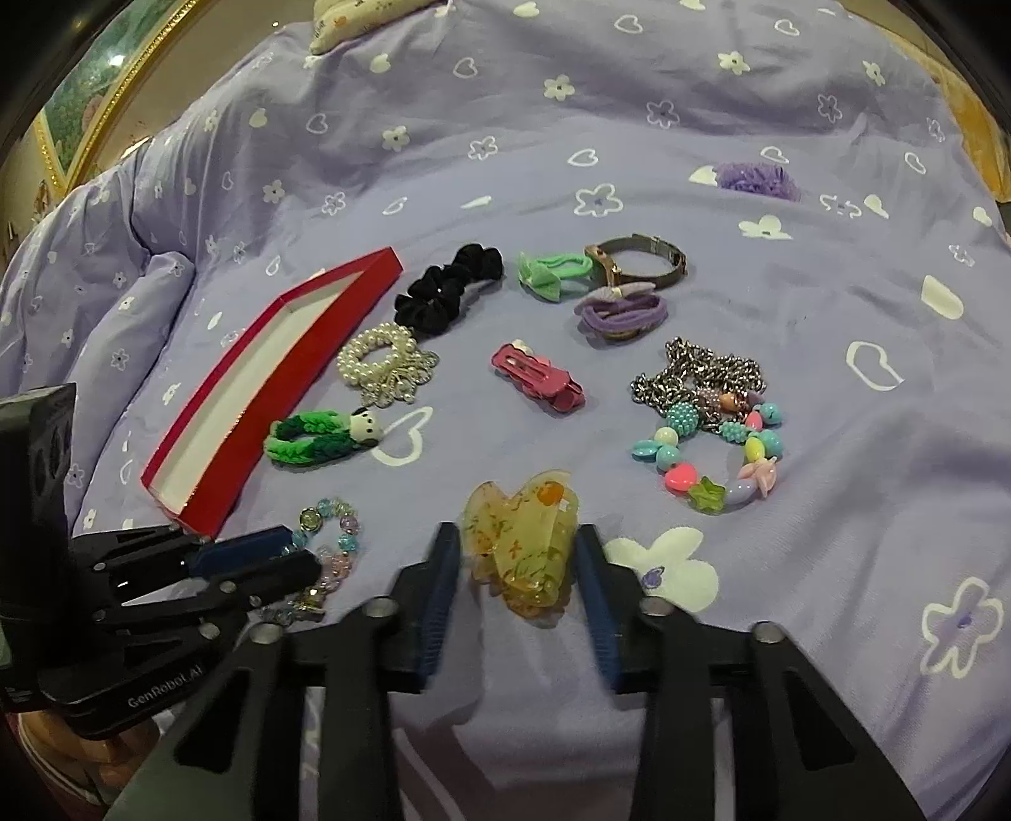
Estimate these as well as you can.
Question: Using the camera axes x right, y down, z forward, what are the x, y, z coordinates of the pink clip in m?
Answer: (0.010, -0.028, 0.182)

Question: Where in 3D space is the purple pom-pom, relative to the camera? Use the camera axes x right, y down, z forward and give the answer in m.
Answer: (0.202, -0.215, 0.229)

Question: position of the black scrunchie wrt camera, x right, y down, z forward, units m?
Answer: (-0.056, -0.088, 0.248)

